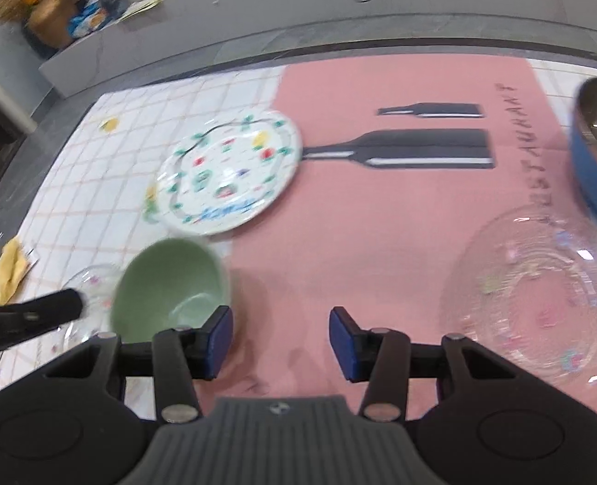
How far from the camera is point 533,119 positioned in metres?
0.247

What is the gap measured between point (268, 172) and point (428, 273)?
155 millimetres

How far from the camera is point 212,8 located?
1146 millimetres

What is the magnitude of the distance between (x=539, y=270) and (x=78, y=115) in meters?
1.966

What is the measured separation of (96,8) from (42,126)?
0.857 m

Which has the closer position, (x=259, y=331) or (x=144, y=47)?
(x=259, y=331)

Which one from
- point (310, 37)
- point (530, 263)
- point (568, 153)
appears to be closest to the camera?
point (530, 263)

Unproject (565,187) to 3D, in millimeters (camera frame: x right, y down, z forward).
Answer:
(213, -42, 211)

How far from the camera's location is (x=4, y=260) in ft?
1.091

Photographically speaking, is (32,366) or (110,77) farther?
(110,77)

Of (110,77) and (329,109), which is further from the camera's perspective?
(110,77)

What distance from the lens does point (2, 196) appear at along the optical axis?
4.611 feet

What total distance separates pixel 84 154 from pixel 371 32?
3.412 feet

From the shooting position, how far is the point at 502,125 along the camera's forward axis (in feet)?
0.831

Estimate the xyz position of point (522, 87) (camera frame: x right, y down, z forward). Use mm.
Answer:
(227, -152, 267)

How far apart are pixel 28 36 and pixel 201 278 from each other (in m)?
2.168

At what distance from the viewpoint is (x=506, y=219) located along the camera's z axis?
0.217 metres

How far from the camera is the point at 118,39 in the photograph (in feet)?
4.256

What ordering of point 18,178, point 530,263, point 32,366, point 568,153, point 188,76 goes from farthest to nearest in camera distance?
point 18,178, point 188,76, point 32,366, point 568,153, point 530,263

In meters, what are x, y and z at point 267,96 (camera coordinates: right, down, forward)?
(-0.033, -0.159, 0.353)

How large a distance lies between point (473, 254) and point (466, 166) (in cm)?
7.6

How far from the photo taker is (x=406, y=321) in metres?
0.209

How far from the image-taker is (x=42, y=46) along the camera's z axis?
1348mm
